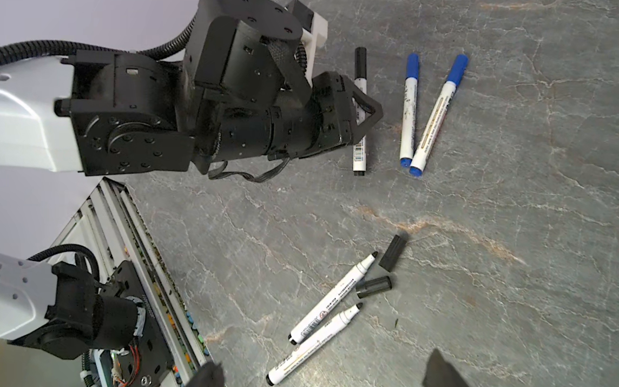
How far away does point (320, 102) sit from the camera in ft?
1.100

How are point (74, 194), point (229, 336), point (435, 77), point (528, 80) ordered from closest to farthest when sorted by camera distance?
point (528, 80)
point (435, 77)
point (229, 336)
point (74, 194)

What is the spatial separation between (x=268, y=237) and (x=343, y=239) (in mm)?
107

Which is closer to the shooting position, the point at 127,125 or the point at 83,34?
the point at 127,125

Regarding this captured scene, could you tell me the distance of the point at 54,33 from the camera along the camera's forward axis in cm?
55.4

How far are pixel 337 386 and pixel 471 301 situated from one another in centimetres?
14.8

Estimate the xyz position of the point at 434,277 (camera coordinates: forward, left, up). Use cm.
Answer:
(34.4, -11.9, -7.3)

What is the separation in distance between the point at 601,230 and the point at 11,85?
16.95 inches

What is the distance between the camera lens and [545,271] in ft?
0.978

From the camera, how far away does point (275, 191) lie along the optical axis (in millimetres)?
486

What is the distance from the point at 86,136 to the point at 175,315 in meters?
0.332

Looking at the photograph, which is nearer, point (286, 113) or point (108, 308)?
point (286, 113)

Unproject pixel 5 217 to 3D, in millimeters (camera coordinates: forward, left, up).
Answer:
(660, 527, -38)

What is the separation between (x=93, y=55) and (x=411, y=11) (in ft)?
1.256

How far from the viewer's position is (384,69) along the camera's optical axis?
456 millimetres

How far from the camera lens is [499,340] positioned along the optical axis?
0.300 meters

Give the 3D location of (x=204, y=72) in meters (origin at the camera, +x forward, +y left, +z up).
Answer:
(0.230, 0.065, 0.072)

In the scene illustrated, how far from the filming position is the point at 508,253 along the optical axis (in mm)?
317

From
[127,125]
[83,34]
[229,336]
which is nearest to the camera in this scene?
[127,125]

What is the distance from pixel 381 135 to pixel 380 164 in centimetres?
3.7

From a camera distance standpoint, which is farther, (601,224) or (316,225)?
(316,225)

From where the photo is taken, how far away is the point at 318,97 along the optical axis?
33.5 cm

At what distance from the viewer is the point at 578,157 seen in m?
0.311
